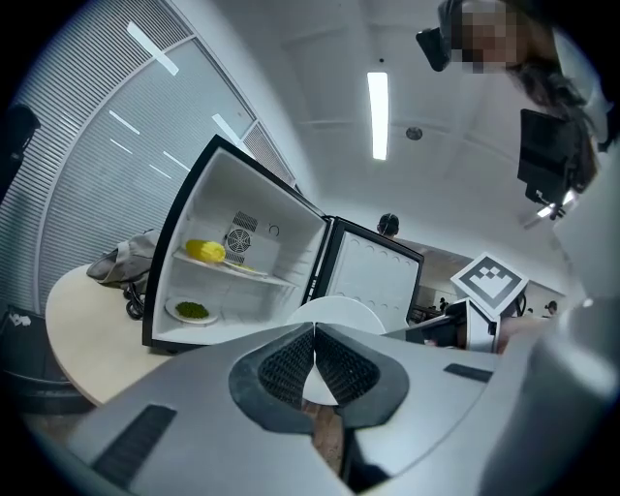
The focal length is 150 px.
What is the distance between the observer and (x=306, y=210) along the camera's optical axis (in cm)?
43.0

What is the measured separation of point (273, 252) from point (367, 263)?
1.199ft

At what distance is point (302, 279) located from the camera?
1.524 feet

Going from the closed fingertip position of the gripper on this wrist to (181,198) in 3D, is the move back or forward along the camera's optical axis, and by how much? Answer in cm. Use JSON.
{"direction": "forward", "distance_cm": 9.8}

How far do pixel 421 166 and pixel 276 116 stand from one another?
2.487 metres

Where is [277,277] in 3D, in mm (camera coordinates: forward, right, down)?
(548, -130, 110)

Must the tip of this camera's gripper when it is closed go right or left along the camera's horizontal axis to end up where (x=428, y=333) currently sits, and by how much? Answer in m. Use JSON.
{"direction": "right", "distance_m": 0.114}

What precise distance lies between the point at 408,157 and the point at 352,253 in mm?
2688

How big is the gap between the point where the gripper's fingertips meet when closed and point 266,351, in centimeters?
5.4

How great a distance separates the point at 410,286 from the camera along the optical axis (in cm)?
48.5

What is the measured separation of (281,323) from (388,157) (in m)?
2.960

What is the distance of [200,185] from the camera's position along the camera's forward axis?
0.784 ft

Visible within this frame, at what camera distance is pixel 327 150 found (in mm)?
2525

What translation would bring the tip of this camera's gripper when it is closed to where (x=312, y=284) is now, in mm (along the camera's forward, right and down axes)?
(338, -5, 57)

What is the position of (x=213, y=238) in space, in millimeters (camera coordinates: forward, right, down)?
(427, -320, -33)

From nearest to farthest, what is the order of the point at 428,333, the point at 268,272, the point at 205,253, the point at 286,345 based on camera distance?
the point at 286,345, the point at 428,333, the point at 205,253, the point at 268,272

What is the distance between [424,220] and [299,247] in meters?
2.736

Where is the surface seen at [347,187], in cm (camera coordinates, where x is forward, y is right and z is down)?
(294.7, 77.0, -131.9)

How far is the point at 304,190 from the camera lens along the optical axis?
8.403ft

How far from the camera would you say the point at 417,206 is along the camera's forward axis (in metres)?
2.311

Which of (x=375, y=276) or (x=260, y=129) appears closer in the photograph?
(x=375, y=276)

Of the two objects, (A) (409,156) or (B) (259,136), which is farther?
(A) (409,156)

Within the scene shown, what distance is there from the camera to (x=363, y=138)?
2.002 meters

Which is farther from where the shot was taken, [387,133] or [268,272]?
[387,133]

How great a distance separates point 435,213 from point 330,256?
2856mm

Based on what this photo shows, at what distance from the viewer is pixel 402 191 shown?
8.064 ft

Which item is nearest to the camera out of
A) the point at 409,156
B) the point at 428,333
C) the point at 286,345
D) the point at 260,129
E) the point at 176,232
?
the point at 286,345
